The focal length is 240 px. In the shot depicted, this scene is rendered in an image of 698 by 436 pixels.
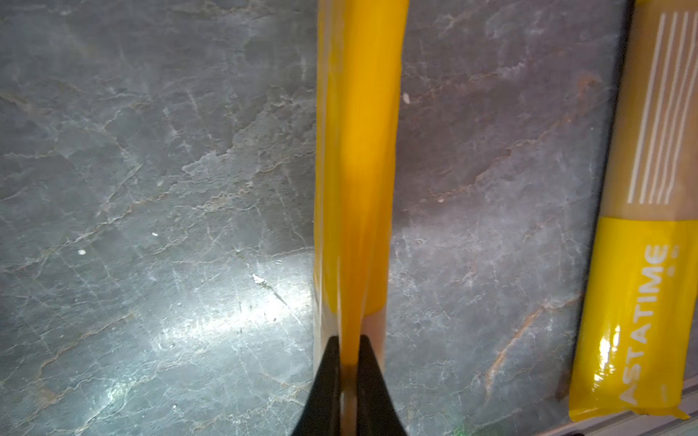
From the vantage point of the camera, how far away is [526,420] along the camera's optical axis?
8.18 inches

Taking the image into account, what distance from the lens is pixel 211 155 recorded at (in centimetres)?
13.9

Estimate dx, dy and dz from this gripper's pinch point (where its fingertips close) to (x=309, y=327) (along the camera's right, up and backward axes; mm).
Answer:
(-23, -22, -70)

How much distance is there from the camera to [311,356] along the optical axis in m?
0.17

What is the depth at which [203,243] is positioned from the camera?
14.5 cm

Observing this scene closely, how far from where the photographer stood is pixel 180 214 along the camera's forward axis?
0.14 meters

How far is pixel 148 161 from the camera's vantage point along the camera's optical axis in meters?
0.13

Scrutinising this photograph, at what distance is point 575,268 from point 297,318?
8.38 inches

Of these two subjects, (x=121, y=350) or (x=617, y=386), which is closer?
(x=121, y=350)

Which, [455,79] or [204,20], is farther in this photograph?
[455,79]

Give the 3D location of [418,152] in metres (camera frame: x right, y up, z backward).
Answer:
(0.047, 0.036, -0.156)

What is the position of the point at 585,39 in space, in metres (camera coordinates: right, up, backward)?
(0.158, 0.106, -0.161)

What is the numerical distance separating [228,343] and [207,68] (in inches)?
6.04

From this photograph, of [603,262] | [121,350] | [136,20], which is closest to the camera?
[136,20]

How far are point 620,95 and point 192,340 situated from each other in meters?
0.32

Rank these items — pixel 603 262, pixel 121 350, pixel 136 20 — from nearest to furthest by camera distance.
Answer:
pixel 136 20 → pixel 121 350 → pixel 603 262

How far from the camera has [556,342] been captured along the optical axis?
0.652 ft

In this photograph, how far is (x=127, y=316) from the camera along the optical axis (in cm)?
14.5

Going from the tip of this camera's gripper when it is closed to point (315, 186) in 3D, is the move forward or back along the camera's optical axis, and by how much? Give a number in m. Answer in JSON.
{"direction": "forward", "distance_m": 0.056}

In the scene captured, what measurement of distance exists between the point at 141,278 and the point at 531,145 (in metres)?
0.26

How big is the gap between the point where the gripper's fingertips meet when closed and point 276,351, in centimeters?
9.0

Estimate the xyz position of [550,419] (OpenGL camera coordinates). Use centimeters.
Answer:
(18.2, -17.2, -21.6)

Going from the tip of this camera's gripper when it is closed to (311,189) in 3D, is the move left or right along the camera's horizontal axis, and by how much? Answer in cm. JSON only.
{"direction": "left", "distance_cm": 2.0}

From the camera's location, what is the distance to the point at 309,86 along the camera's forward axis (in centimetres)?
14.1

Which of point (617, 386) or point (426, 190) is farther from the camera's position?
point (617, 386)

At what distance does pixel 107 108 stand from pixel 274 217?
0.326 ft
